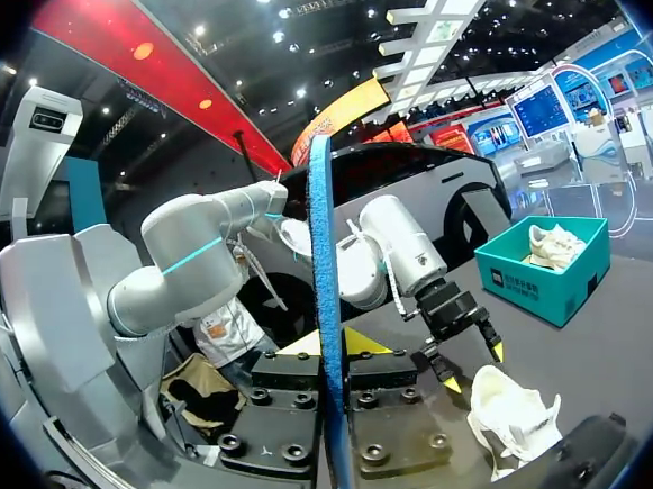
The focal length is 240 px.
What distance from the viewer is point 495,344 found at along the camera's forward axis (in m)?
0.30

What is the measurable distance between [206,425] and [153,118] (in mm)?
6138

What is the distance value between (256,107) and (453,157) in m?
5.65

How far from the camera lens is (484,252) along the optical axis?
648 mm

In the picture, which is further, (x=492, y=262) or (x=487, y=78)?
(x=487, y=78)

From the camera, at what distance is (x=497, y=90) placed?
560.2 centimetres

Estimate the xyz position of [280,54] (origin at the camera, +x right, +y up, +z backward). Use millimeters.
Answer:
(-1131, 4526, -4279)

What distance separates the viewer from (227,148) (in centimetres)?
606.9

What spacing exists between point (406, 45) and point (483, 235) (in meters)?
5.88

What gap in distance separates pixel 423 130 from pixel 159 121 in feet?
24.67

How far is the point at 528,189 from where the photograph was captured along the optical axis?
402.6 centimetres

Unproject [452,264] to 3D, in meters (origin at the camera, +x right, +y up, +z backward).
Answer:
(1.488, -0.241, -2.536)

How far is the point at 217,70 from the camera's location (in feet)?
13.17

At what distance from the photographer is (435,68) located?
5464 mm

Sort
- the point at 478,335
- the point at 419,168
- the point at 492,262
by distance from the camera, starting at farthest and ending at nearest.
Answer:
the point at 419,168, the point at 492,262, the point at 478,335

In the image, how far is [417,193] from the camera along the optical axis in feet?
8.23

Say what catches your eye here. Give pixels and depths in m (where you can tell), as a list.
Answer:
- insole [326, 323]: 0.089 m
- shoe [511, 416]

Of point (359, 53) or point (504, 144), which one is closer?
point (359, 53)
